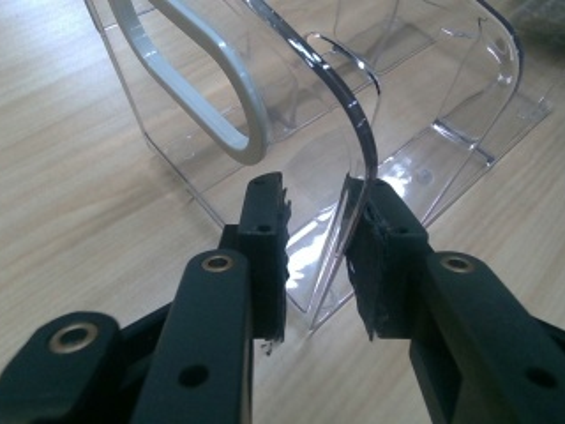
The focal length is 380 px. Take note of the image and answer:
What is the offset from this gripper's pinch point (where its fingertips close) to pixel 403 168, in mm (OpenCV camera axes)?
(63, -34, 123)

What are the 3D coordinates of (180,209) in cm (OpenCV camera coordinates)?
(-5.7, -0.1, 21.8)

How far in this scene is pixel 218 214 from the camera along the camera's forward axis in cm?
21.7

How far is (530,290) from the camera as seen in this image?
20.0cm

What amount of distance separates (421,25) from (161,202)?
0.828 feet

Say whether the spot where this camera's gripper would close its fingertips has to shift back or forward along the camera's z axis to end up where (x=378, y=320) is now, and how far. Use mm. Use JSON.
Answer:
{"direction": "back", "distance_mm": 27}

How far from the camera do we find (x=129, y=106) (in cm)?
25.5

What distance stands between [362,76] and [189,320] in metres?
0.255

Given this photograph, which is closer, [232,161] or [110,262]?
[110,262]

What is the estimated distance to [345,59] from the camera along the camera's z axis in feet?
0.944

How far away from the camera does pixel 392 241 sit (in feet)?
0.265

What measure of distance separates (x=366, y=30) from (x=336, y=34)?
0.026 meters

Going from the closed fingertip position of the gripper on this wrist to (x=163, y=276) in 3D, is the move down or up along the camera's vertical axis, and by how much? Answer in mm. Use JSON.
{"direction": "down", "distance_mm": 26}

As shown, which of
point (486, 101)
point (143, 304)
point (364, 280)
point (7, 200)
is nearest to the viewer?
point (364, 280)

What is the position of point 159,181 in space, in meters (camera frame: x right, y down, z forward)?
(-0.072, -0.018, 0.227)

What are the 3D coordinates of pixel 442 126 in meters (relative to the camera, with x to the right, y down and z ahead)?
(0.108, -0.058, 0.255)

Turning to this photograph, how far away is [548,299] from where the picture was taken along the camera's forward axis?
198 millimetres

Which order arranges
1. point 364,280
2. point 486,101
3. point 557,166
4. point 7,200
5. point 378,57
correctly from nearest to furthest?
point 364,280, point 7,200, point 557,166, point 486,101, point 378,57

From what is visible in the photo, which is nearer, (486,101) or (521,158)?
(521,158)

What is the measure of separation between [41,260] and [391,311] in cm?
18.7

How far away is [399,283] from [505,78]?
0.267m

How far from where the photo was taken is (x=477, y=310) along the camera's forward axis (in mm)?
63

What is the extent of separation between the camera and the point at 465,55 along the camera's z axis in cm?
29.1

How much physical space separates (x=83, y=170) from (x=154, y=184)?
1.72 inches

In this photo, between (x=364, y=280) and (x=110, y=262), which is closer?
(x=364, y=280)

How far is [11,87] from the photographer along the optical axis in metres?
0.260

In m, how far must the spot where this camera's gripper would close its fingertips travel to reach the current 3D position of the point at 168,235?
0.121
